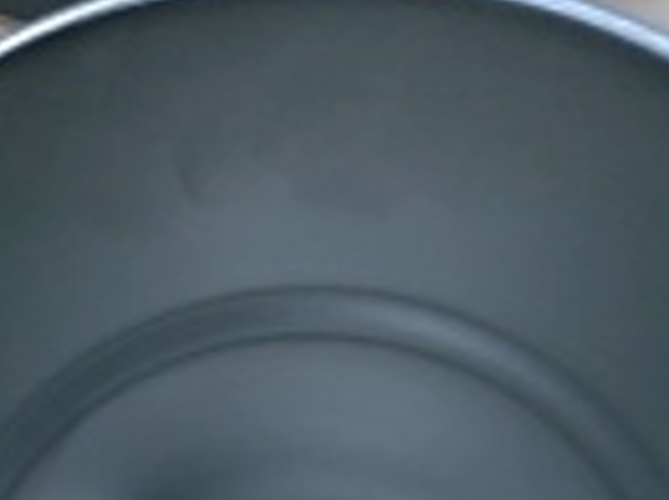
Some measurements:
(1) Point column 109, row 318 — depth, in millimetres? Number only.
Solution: 95
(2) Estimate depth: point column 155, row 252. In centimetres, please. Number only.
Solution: 9.5
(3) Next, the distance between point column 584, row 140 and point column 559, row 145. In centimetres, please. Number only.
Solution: 0.2
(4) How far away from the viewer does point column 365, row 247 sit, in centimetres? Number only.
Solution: 9.7
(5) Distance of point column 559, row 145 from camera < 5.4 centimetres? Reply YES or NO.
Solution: NO
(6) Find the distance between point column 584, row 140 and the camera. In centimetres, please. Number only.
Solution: 8.8
